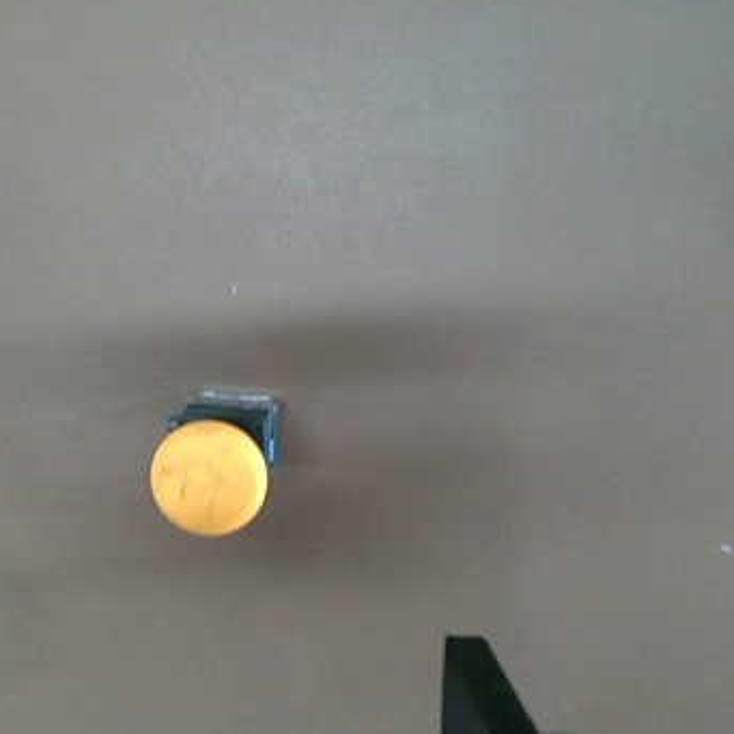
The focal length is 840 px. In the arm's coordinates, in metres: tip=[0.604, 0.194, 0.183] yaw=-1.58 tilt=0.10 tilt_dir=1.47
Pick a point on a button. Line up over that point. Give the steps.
Button: at (207, 476)
Where the gripper would land: (260, 497)
Gap right in the picture ≈ -0.018 m
Gap up in the picture ≈ 0.008 m
Picture right, in the arm's axes = (cos(yaw), sin(yaw)) = (cos(-1.58), sin(-1.58)) = (-0.009, -1.000)
Picture up, in the arm's axes = (-sin(yaw), cos(yaw)) = (1.000, -0.009)
Move = gap right * picture right + gap up * picture up = -0.018 * (-0.009, -1.000) + 0.008 * (1.000, -0.009) = (0.008, 0.018) m
Target = tip + move = (0.604, 0.194) + (0.008, 0.018) = (0.612, 0.212) m
Distance to move = sqrt(0.008^2 + 0.018^2) = 0.01970 m
Lined up already (within 0.02 m)? 0.01970 < 0.02, so yes
